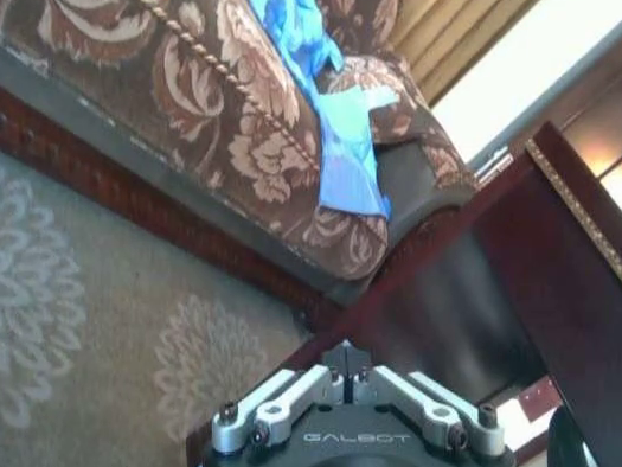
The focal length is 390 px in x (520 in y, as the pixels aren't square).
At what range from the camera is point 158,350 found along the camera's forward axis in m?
0.870

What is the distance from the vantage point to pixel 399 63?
1.630 meters

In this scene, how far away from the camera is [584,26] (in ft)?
6.712

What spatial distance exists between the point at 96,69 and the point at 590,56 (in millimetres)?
2335

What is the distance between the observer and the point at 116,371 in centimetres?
76.6

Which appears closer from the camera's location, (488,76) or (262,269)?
(262,269)

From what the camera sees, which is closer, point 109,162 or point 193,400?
point 109,162

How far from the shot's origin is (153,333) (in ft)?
2.889

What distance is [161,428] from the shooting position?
79.2cm

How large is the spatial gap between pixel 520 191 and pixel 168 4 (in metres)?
0.590

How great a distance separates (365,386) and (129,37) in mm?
578

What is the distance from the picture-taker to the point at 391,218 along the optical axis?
1258 millimetres

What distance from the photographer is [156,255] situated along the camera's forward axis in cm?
99.7

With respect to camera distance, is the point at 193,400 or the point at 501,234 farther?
the point at 193,400

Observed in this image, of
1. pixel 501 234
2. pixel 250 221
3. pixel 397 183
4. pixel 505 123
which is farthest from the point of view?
pixel 505 123

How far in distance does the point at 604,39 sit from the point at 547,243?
1986 mm

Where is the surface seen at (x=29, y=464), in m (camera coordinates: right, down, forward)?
(-0.420, 0.258, 0.587)

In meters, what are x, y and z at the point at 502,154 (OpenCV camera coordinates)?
(1.142, -0.352, 2.237)

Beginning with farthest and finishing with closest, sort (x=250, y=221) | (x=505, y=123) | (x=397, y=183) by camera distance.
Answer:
(x=505, y=123) → (x=397, y=183) → (x=250, y=221)

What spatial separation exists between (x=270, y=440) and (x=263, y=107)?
68.1cm

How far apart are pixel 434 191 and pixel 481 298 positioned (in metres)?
0.664

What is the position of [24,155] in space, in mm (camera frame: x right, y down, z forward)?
(-506, -103, 696)

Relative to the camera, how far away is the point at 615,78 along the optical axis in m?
2.028
